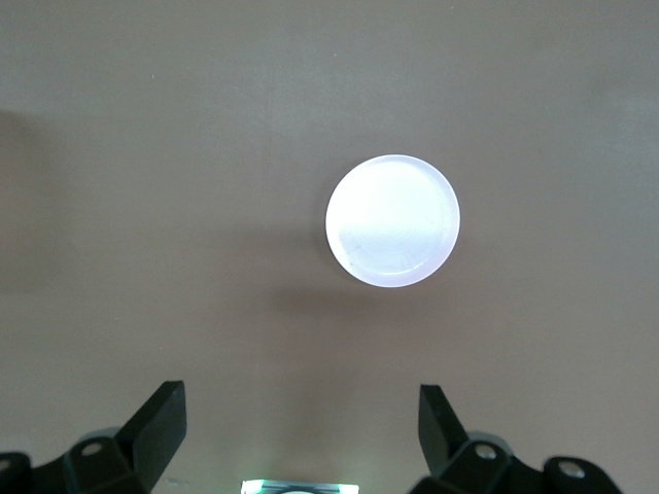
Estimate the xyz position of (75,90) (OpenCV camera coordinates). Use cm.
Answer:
(-34.1, -21.1, 52.4)

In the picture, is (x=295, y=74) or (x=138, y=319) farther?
(x=138, y=319)

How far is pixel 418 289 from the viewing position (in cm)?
59.0

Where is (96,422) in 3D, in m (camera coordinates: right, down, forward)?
(-0.377, 0.278, 0.631)

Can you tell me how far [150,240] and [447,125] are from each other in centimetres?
44.6

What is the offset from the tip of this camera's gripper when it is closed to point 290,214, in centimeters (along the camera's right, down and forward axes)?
(-4.7, -10.8, 40.0)

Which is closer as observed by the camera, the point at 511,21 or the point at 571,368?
the point at 511,21

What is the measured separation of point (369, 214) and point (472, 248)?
159 millimetres

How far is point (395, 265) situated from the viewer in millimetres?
578

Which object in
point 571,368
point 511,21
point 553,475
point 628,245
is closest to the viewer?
point 553,475

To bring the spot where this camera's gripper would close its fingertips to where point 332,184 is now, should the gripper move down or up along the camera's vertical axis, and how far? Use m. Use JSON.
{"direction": "up", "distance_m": 0.149}

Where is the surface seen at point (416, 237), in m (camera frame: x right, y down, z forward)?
(0.120, -0.016, 0.569)

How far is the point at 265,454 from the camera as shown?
64.8 centimetres

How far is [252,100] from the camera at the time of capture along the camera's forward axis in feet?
1.74

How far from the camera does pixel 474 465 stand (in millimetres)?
99

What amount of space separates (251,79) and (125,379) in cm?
48.7

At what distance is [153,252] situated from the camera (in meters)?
0.57

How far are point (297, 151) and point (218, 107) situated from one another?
0.390ft

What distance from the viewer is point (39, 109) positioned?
1.737ft

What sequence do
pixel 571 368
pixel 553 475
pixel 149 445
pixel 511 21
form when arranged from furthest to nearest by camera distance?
pixel 571 368, pixel 511 21, pixel 149 445, pixel 553 475

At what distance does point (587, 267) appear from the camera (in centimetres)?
58.6

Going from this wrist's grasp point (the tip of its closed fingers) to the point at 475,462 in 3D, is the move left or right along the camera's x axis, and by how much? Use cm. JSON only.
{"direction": "right", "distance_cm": 4.7}

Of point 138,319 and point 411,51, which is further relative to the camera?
point 138,319

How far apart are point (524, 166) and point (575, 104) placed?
0.10 m

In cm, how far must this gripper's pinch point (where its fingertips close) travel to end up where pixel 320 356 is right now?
46.0

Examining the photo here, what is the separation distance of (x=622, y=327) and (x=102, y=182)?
798mm

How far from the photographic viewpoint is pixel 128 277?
58.1cm
